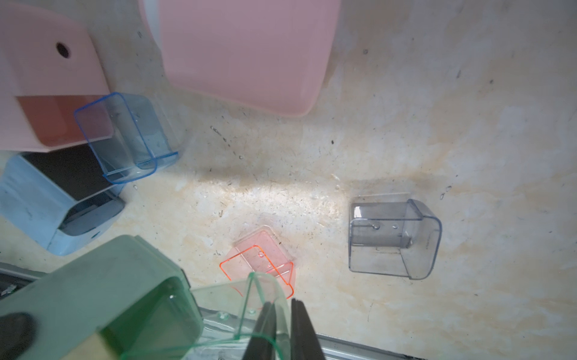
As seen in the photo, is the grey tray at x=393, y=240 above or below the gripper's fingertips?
In the photo, the grey tray at x=393, y=240 is above the gripper's fingertips.
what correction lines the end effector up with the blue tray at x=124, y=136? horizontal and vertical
About 14.2 centimeters left and 4.9 centimeters up.
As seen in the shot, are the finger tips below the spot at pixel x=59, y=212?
Yes.
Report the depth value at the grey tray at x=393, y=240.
It's about 18.4 centimeters away.
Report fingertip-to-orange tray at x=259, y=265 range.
13.2 centimeters, roughly.
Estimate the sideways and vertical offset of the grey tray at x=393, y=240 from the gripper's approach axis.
Move the gripper 9.8 centimeters right and 3.1 centimeters down.
